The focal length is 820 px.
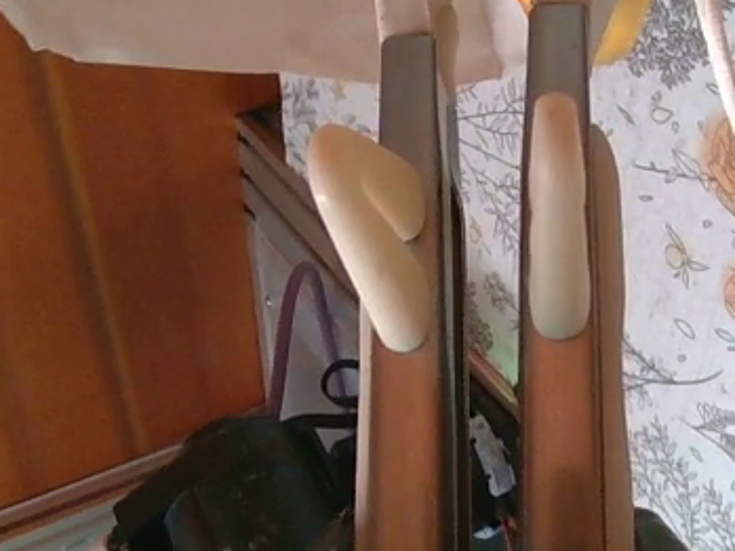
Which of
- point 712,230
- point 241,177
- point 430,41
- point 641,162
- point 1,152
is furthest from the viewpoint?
point 241,177

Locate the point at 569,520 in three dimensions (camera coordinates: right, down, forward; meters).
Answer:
(0.019, 0.023, 0.076)

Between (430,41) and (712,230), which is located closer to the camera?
(430,41)

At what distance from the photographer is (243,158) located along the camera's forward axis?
610 millimetres

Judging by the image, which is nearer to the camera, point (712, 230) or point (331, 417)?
point (712, 230)

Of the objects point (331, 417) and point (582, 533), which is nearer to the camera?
point (582, 533)

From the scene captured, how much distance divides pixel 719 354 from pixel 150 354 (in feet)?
1.659

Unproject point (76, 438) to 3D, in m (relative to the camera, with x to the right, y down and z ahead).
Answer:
(-0.223, 0.127, 0.667)

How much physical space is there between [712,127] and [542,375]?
16.3cm

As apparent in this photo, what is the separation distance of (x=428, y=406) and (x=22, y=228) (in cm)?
52.9

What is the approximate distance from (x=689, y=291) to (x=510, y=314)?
107 millimetres

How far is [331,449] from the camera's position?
1.122 ft

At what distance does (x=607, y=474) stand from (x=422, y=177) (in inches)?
1.44

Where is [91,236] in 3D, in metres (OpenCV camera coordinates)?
(-0.186, -0.026, 0.586)

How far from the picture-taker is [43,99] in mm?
523

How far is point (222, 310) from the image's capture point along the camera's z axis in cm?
67.5

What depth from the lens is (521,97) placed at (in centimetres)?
29.2

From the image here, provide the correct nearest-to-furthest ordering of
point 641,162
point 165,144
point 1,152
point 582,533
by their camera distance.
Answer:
point 582,533 < point 641,162 < point 1,152 < point 165,144

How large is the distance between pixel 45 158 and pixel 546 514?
0.522m

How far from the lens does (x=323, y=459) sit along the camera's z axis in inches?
12.89

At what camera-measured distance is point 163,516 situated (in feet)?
1.054

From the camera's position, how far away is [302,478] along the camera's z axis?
313mm

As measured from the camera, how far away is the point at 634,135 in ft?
0.801
